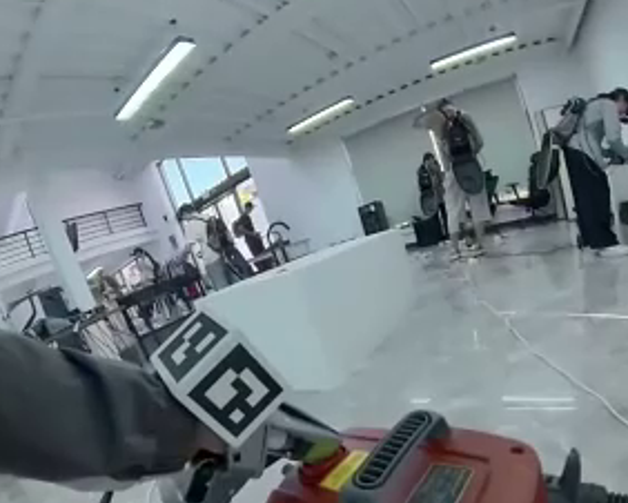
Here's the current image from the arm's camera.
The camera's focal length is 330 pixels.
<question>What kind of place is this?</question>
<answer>It is a large, bright indoor room with white walls and a shiny grey floor.</answer>
<question>What distance separates point <557, 245> from the camera?</question>
<answer>10.5 feet.</answer>
<question>How far into the scene is the spot @ <450, 488>, counting from the camera?</question>
<answer>0.7 feet.</answer>
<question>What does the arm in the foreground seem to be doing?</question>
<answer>Handling a red machine</answer>
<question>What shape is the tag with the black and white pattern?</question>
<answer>It is a flat rectangle with square black patterns printed on it.</answer>
<question>Point <533, 392> or point <90, 337>: which one is farther away from the camera?</question>
<answer>Point <90, 337>.</answer>
